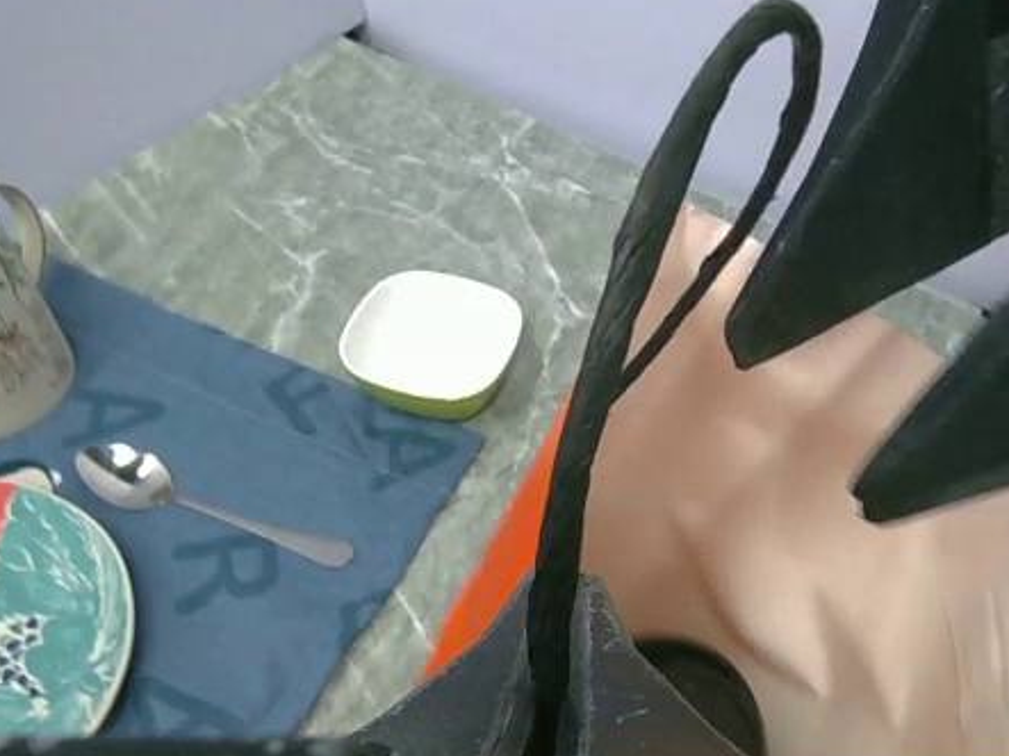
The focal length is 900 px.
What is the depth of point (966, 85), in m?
0.18
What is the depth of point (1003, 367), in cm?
14.4
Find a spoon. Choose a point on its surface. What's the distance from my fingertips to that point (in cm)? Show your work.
Where the fingertips would meet: at (569, 594), depth: about 14.9 cm
Spoon: at (124, 477), depth: about 50.7 cm
Forward = object depth - fingertip depth = 50.7 - 14.9 = 35.8 cm
Right of the fingertips: about -27.0 cm
Down from the fingertips: about -2.4 cm
Distance = sqrt(forward^2 + right^2 + down^2) = sqrt(35.8^2 + (-27.0)^2 + (-2.4)^2) = 44.9 cm
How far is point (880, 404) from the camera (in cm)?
25.7
